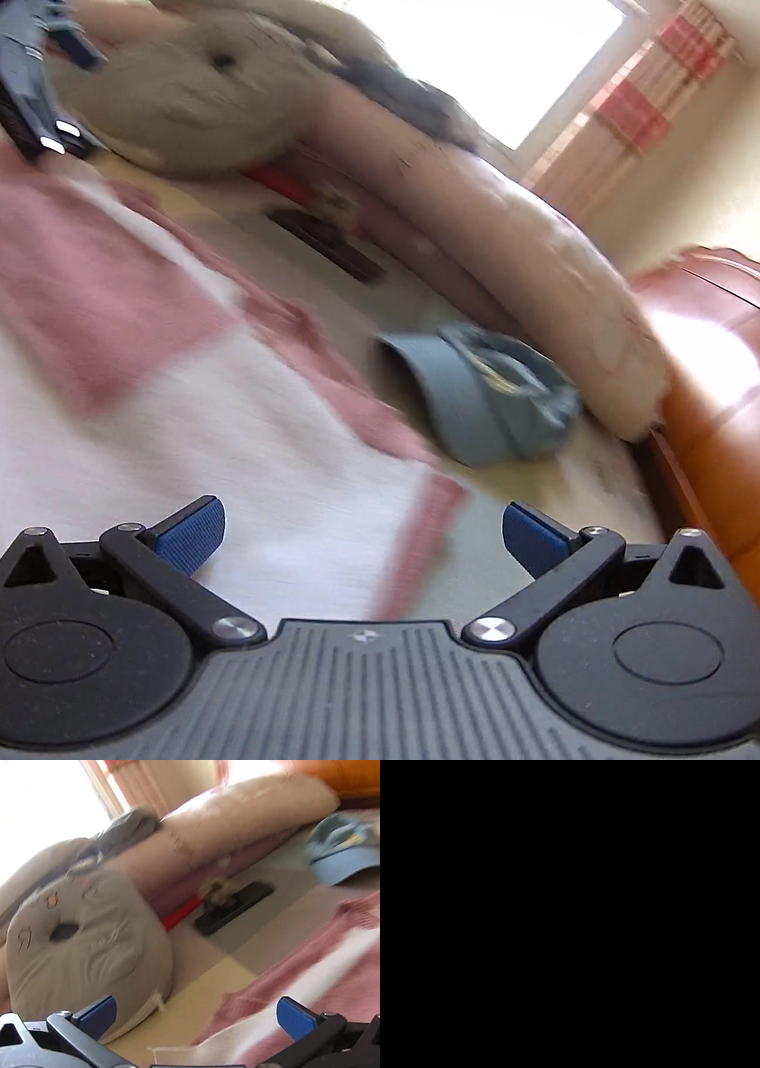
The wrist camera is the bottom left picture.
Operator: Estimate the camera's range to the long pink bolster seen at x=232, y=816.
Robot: Roughly 58.5 cm.
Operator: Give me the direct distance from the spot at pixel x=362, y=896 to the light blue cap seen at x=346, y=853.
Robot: Roughly 10.4 cm.
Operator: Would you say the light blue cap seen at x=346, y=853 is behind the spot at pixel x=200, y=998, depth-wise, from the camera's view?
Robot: Yep.
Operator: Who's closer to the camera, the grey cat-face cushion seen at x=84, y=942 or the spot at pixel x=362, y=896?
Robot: The spot at pixel x=362, y=896.
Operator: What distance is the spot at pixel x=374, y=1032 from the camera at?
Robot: Roughly 6.4 cm.
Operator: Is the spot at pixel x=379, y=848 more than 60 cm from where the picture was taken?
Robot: Nope.
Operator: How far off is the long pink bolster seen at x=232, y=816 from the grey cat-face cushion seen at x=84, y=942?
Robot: Roughly 45.9 cm.
